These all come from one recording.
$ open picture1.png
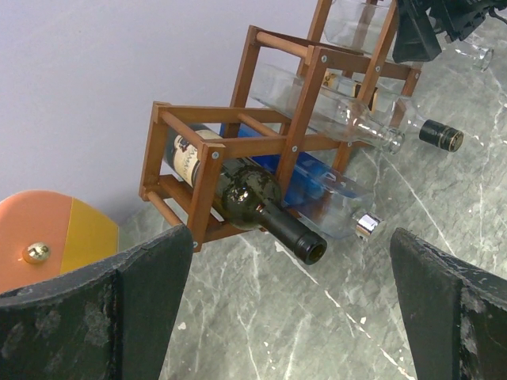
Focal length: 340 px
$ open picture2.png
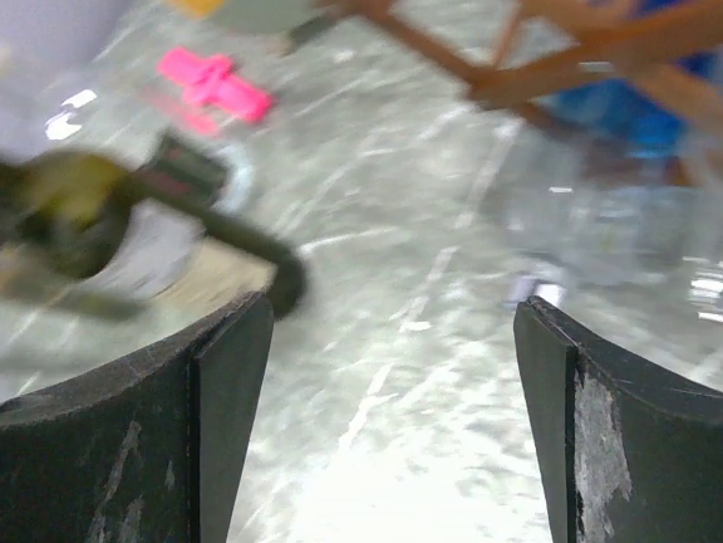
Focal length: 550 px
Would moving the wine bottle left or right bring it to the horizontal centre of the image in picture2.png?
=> right
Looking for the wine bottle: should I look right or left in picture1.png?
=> right
